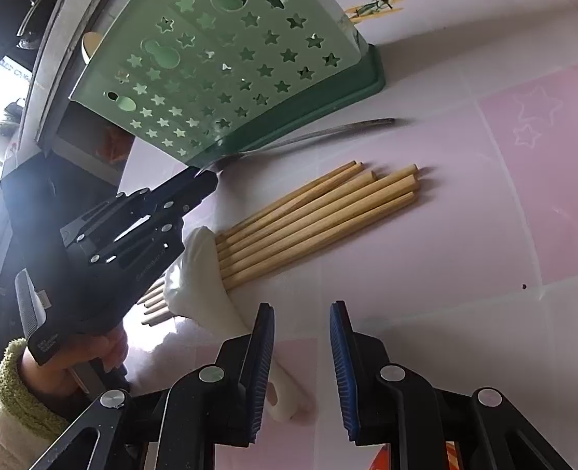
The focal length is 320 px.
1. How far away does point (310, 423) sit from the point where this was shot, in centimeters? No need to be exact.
14 cm.
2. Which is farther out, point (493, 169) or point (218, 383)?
Point (493, 169).
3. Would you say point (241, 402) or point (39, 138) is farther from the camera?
Point (39, 138).
